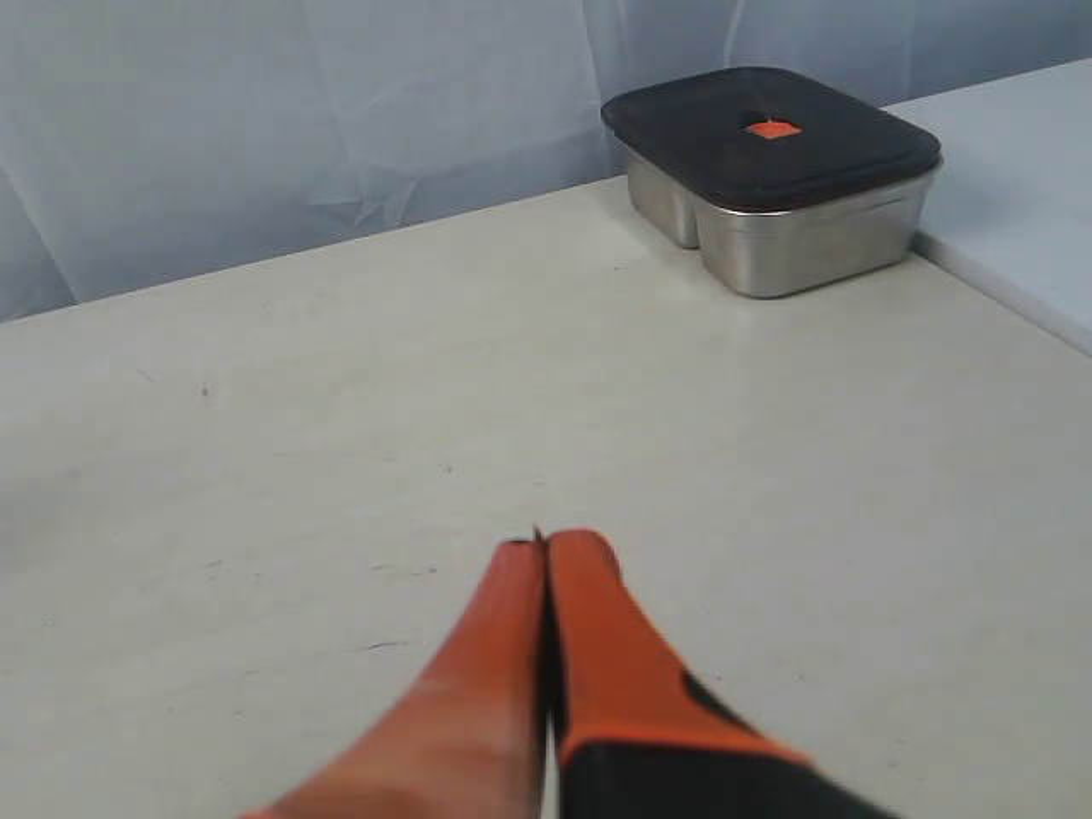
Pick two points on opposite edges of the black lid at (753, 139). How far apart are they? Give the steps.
Real size ≈ 19.6 cm
Edge pixels: (621, 139), (937, 139)
Apparent size = 937 − 621 = 316 px
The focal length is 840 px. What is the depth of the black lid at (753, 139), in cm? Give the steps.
Distance from the camera = focal length × real size / apparent size = 840 × 19.6 / 316 = 52.1 cm
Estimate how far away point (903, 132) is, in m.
0.50
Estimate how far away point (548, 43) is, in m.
0.66
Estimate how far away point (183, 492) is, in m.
0.43
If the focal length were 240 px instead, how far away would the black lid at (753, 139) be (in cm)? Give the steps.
Distance from the camera = focal length × real size / apparent size = 240 × 19.6 / 316 = 14.9 cm
